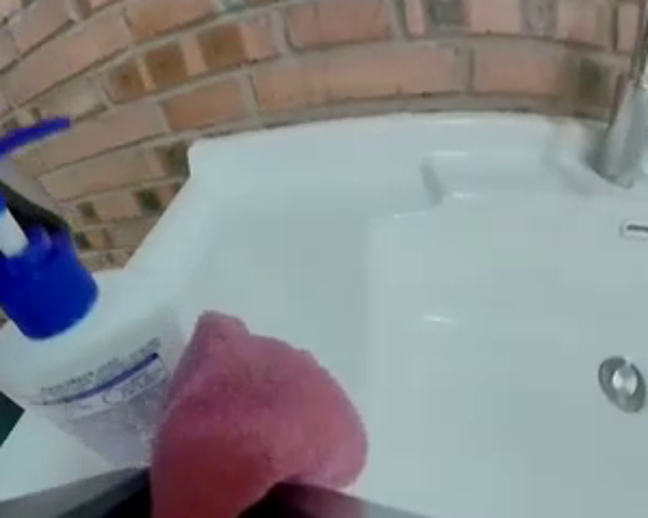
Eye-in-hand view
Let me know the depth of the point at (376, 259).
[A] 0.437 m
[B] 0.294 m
[B] 0.294 m

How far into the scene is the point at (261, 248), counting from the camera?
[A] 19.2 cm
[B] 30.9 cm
[B] 30.9 cm

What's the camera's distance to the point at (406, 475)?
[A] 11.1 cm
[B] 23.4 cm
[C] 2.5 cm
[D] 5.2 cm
[B] 23.4 cm

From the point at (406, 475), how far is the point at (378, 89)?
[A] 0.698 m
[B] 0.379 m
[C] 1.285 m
[B] 0.379 m

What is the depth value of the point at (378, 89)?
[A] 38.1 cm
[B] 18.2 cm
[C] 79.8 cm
[A] 38.1 cm

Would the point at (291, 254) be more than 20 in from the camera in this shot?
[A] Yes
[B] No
[B] No

